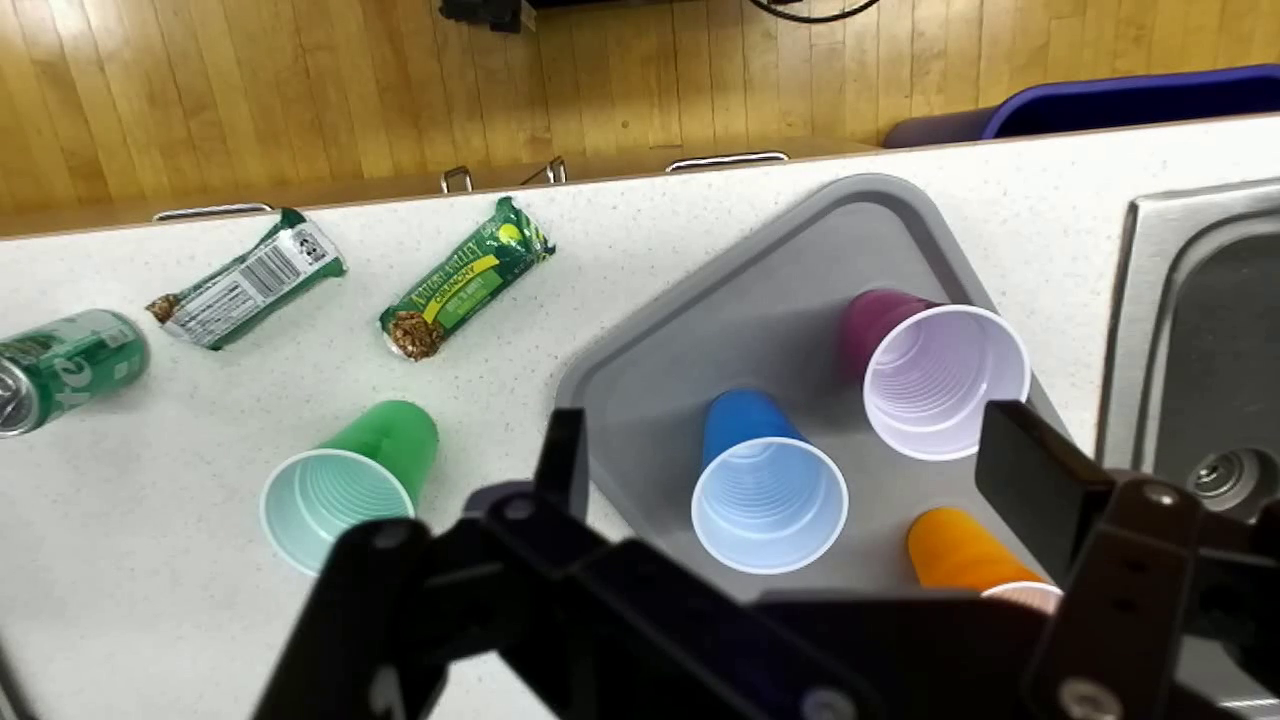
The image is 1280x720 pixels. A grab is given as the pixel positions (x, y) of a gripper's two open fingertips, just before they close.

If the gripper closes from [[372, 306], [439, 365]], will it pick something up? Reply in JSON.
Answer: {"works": false, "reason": "off_balance"}

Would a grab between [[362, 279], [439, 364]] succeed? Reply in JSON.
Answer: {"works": false, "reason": "off_balance"}

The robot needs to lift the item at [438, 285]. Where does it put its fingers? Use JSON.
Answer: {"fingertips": [[429, 251], [493, 315]]}

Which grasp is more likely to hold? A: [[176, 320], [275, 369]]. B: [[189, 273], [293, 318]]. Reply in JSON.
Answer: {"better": "B", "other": "finger_hits_object"}

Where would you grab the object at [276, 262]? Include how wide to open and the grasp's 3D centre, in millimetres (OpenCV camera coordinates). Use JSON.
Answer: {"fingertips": [[218, 253], [281, 327]], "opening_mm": 63, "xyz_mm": [-275, -42, 507]}

